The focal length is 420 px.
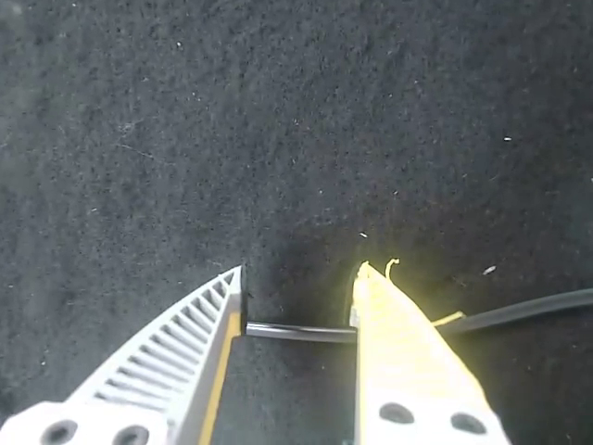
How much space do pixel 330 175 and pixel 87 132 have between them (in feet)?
0.300

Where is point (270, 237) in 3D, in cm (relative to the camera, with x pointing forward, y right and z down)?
(14.0, -0.5, 0.7)

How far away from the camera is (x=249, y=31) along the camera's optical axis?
151mm

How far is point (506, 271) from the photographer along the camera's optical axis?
0.127 metres

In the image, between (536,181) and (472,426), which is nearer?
(472,426)

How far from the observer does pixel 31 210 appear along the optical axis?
0.157m

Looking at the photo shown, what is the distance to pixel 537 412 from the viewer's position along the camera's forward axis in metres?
0.121

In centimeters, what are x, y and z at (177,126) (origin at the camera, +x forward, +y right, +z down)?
(15.1, -3.9, -3.2)

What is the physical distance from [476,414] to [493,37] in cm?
11.6

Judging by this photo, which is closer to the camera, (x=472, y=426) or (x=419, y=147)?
(x=472, y=426)

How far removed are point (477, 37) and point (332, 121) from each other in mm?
53

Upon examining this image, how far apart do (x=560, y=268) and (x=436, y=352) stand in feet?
0.199

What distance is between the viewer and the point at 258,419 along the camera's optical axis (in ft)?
0.442

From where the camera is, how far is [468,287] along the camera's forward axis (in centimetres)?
12.8

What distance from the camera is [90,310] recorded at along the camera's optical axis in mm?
148

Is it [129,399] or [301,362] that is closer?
[129,399]

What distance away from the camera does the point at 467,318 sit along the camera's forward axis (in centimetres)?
12.7

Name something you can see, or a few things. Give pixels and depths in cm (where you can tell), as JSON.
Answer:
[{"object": "thin black cable", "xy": [296, 330]}, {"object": "worktop", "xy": [279, 111], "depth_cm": 14.5}]
